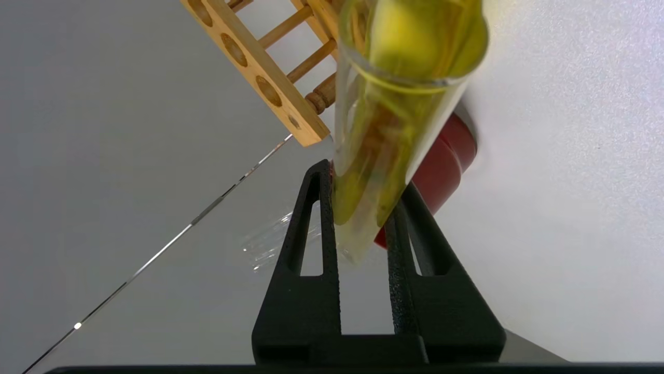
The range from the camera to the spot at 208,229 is 39.2 cm.
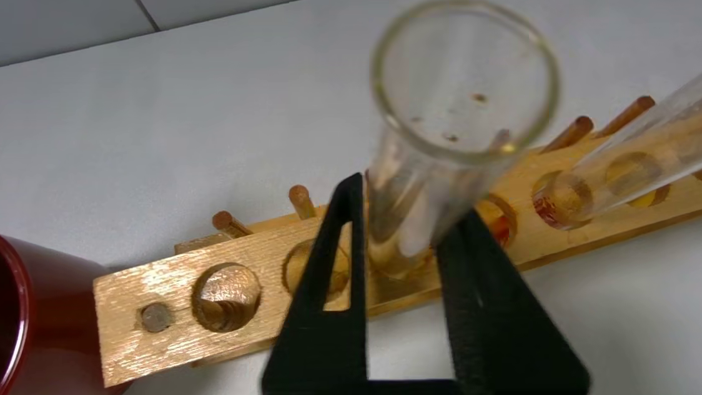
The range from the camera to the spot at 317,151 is 24.4 cm.
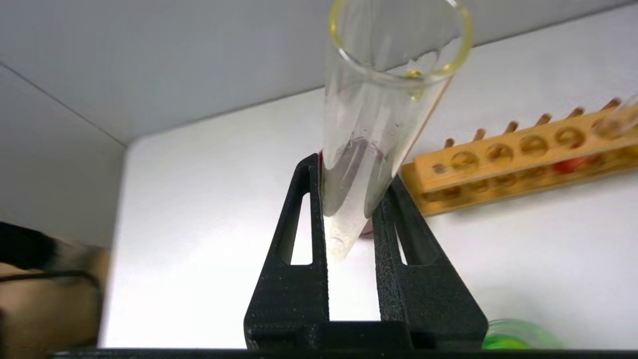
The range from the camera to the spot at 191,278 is 39.4 cm.
